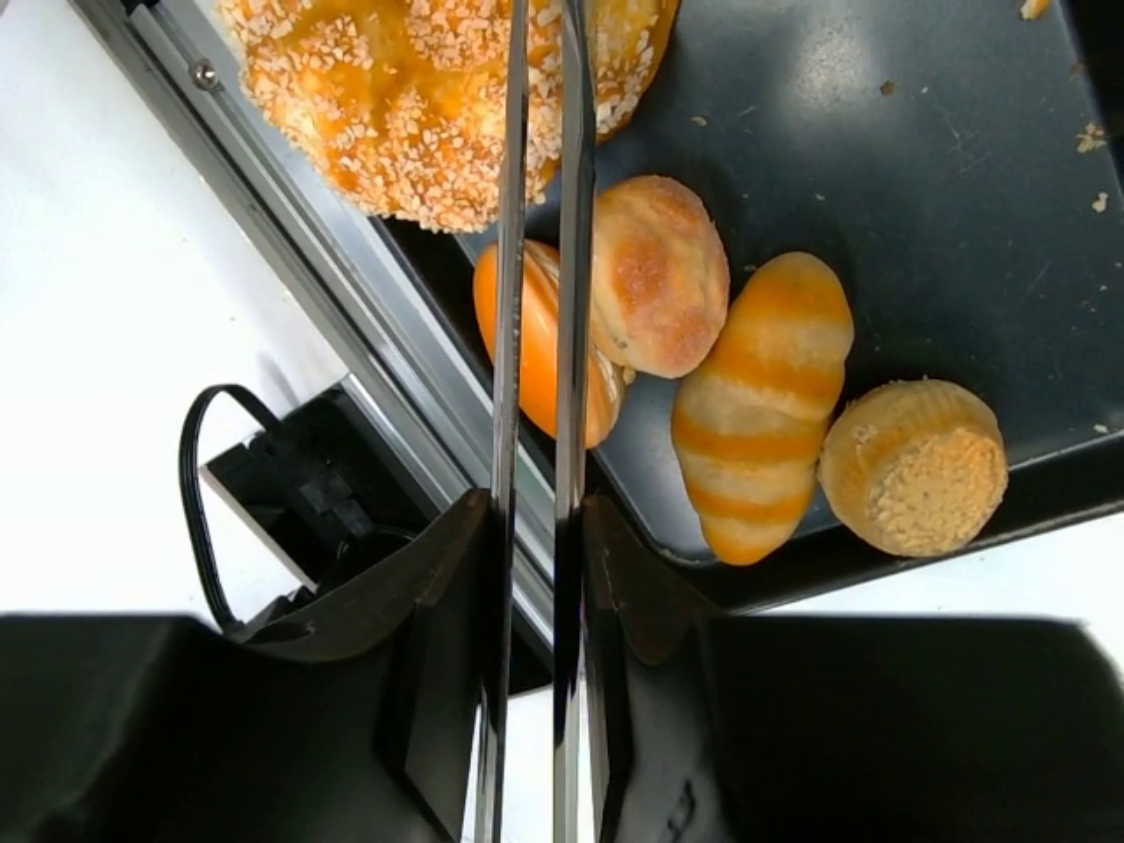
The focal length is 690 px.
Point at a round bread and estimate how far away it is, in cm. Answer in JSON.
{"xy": [661, 271], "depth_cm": 21.7}
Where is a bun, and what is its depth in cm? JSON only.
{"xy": [750, 411], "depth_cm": 24.7}
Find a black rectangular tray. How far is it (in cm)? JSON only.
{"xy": [884, 139], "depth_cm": 22.6}
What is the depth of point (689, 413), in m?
0.26
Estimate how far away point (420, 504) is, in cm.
34.8
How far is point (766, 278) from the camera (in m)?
0.24
